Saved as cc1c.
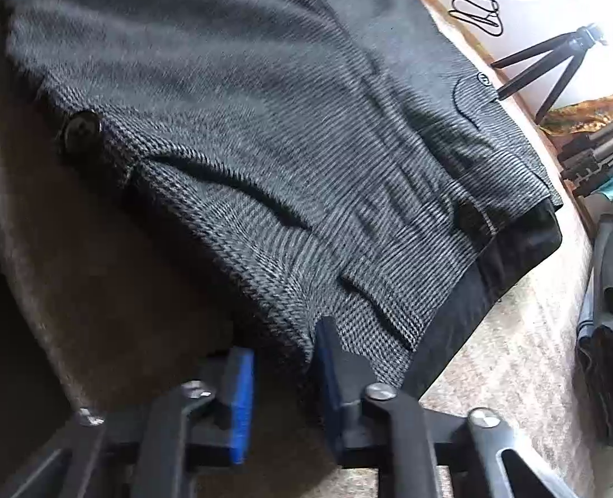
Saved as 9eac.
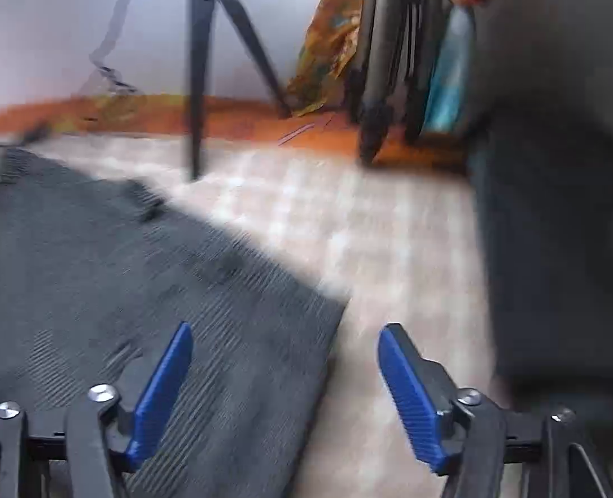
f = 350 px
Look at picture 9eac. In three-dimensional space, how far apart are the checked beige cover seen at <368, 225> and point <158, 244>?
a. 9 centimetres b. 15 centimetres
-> b
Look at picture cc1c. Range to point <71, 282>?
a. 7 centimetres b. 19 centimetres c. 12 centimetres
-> c
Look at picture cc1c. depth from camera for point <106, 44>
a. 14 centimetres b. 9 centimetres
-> a
